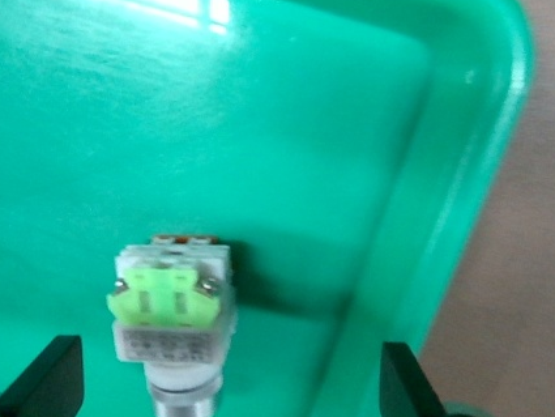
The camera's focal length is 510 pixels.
Query: Need depth of the spot at (94,400) from the camera.
[a] 14.7 cm
[b] 21.7 cm
Result: [b] 21.7 cm
Query: How far does the camera sit from the spot at (81,288)?
[a] 20.0 cm
[b] 10.4 cm
Result: [a] 20.0 cm
Query: distance from camera to the spot at (150,152)?
[a] 17.9 cm
[b] 11.6 cm
Result: [a] 17.9 cm
Query: the depth at the spot at (235,416)?
[a] 35.1 cm
[b] 21.3 cm
Result: [b] 21.3 cm
Query: Guess how far the spot at (319,211) is from the lens.
[a] 18.1 cm
[b] 4.7 cm
[c] 9.2 cm
[d] 35.5 cm
Result: [a] 18.1 cm
Query: Please determine how far apart the spot at (150,152) and the spot at (220,38) are.
[a] 2.2 cm
[b] 4.7 cm
Result: [b] 4.7 cm
